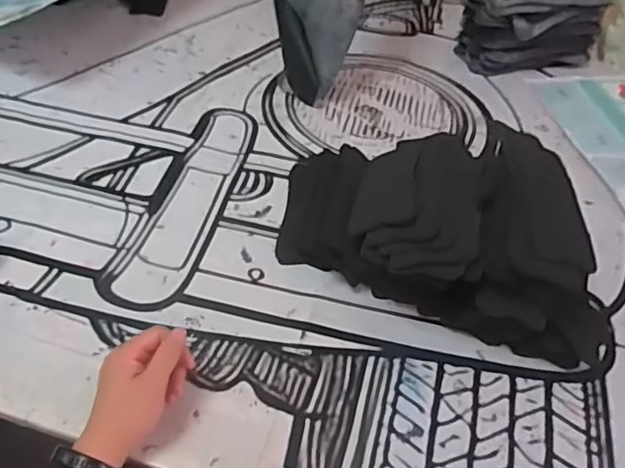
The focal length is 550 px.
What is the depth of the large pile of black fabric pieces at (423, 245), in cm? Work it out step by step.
Endpoints: (287, 190), (608, 316)
Physical size ≈ 40.0 cm
Size in pixels = √((608 - 287)² + (316 - 190)²) = 345 px
Distance = focal length · physical size / size in pixels = 550 · 40.0 / 345 = 63.8 cm
